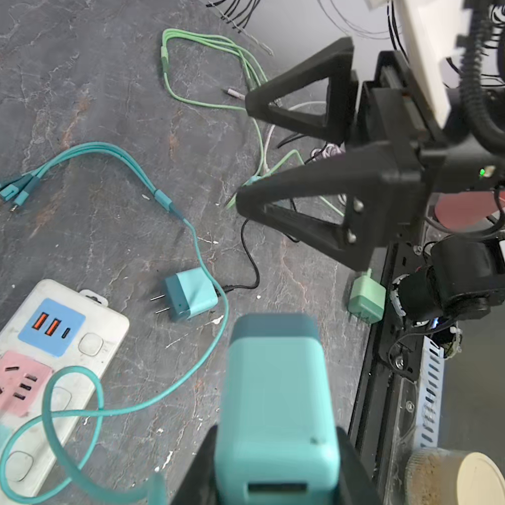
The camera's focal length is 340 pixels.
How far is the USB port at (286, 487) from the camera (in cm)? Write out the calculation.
Actual size ~ 1.2 cm
Edge pixels: (248, 487), (307, 487)
Apparent size = 307 - 248 = 59 px
Distance = focal length * actual size / apparent size = 340 * 1.2 / 59 = 6.9 cm
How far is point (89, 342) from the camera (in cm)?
27.2
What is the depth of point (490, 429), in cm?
47.6
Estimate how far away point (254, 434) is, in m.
0.07
